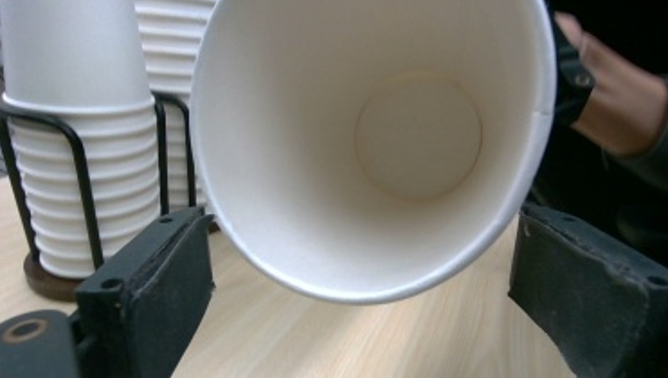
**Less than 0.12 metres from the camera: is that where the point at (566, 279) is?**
Yes

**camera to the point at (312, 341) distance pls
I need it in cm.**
About 25.5 centimetres from the camera.

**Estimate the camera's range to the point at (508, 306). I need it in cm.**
30.7 centimetres, roughly.

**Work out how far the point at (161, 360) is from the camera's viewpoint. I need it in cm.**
I'd estimate 7.4 centimetres.

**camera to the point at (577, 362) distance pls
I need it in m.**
Depth: 0.073 metres.

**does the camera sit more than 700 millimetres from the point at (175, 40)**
No

